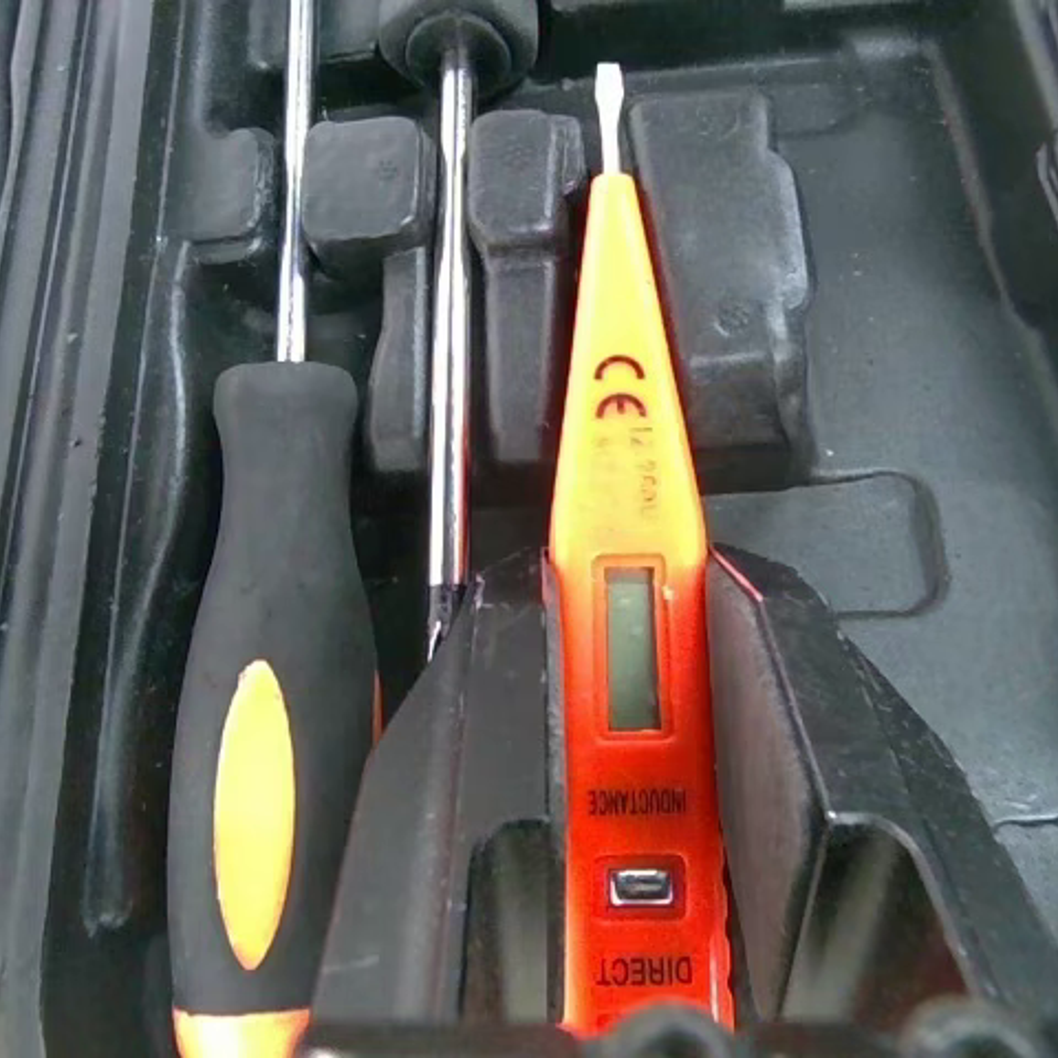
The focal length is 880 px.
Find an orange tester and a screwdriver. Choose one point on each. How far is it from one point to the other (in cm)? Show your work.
Orange tester: at (646, 893), depth ≈ 8.3 cm
Screwdriver: at (278, 677), depth ≈ 9.2 cm
Difference in the image plane ≈ 4.2 cm
Depth difference = 9.2 − 8.3 = 0.9 cm
Straight-line distance = √(difference in the image plane² + depth difference²) = √(4.2² + 0.9²) = 4.3 cm
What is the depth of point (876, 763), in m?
0.064
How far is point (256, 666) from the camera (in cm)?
9.2
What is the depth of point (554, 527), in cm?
9.2
